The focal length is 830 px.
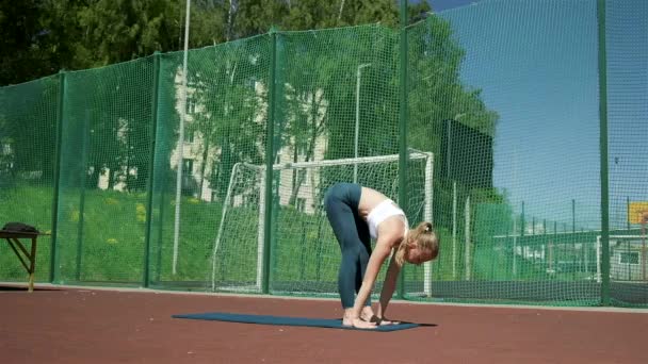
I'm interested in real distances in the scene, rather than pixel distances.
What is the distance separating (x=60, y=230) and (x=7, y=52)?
1497 centimetres

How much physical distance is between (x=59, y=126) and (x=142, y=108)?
174 centimetres

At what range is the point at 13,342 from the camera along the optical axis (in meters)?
4.29

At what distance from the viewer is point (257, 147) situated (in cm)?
1019

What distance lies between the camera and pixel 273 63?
1010cm

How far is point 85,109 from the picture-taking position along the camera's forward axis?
1205 cm

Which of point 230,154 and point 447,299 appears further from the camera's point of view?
point 230,154

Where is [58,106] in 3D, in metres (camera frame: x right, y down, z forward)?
(-3.96, -1.12, 12.35)

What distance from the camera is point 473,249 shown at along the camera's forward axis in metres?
9.29

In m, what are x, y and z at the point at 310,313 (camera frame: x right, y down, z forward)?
(-0.11, 1.11, 6.96)

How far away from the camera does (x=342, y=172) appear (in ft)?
32.2

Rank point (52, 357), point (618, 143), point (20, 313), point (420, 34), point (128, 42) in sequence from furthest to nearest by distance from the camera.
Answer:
point (128, 42), point (420, 34), point (618, 143), point (20, 313), point (52, 357)

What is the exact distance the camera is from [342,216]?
563 cm

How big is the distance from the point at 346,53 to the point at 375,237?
4.46 meters

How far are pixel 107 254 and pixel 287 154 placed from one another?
3.29 meters

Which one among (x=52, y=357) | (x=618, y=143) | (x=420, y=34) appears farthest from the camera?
(x=420, y=34)

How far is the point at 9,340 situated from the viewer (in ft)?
14.4

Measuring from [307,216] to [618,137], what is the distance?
13.0 feet

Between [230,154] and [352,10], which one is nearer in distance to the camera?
[230,154]

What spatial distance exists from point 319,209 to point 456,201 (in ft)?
6.31

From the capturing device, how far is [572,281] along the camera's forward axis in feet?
27.3

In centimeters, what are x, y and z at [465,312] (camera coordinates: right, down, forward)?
(126, 116, 739)

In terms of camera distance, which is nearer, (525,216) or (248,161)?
(525,216)
